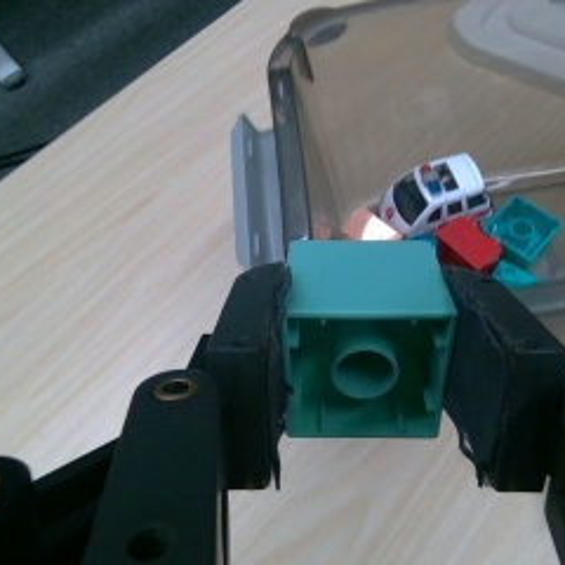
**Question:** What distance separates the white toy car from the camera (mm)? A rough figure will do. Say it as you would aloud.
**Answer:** Two hundred eighty-five millimetres.

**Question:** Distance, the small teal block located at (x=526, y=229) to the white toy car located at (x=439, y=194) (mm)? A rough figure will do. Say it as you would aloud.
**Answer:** Fifty-five millimetres.

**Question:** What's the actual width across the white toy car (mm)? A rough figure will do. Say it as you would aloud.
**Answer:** Thirty-five millimetres.

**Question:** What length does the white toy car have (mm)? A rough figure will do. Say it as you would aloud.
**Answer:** Sixty-one millimetres.

